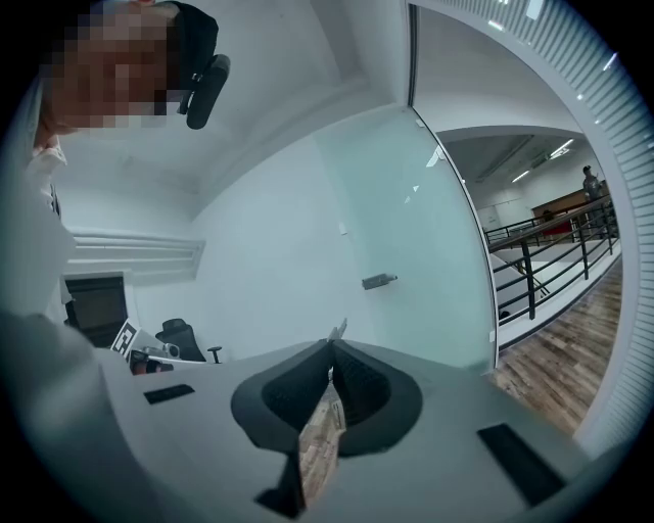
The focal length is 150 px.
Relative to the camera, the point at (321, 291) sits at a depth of 1.1 m.
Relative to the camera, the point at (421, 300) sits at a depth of 0.9 m.
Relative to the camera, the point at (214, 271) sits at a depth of 1.6 m.
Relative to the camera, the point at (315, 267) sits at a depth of 1.2 m.
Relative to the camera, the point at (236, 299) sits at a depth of 1.4 m.
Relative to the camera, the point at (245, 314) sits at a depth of 1.4 m.
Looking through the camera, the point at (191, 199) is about 1.9 m away.
